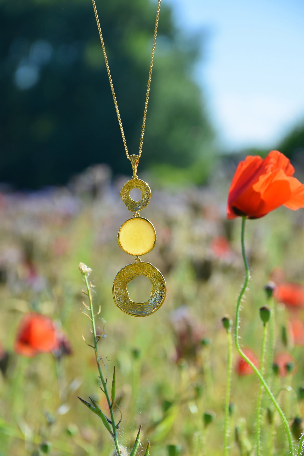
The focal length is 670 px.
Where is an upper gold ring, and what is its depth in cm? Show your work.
Location: (129, 199)
Edges: (135, 178), (137, 210)
Span in pixels = √((137 - 135)² + (210 - 178)²) = 32 px
Physical span ≈ 1.4 cm
Depth = focal length × physical span / span in pixels = 670 × 1.4 / 32 = 29.3 cm
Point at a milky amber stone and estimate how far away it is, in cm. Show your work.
Location: (137, 236)
Edges: (117, 241), (154, 231)
Span in pixels = √((154 - 117)² + (241 - 231)²) = 38 px
Physical span ≈ 1.7 cm
Depth = focal length × physical span / span in pixels = 670 × 1.7 / 38 = 30.0 cm
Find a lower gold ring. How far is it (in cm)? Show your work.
Location: (124, 294)
Edges: (128, 313), (150, 263)
Span in pixels = √((150 - 128)² + (313 - 263)²) = 55 px
Physical span ≈ 2.3 cm
Depth = focal length × physical span / span in pixels = 670 × 2.3 / 55 = 28.0 cm
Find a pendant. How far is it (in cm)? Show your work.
Location: (137, 246)
Edges: (134, 155), (140, 315)
Span in pixels = √((140 - 134)² + (315 - 155)²) = 160 px
Physical span ≈ 7.0 cm
Depth = focal length × physical span / span in pixels = 670 × 7.0 / 160 = 29.3 cm
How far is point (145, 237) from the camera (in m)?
0.297
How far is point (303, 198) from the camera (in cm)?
27.2
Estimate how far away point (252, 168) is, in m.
0.272
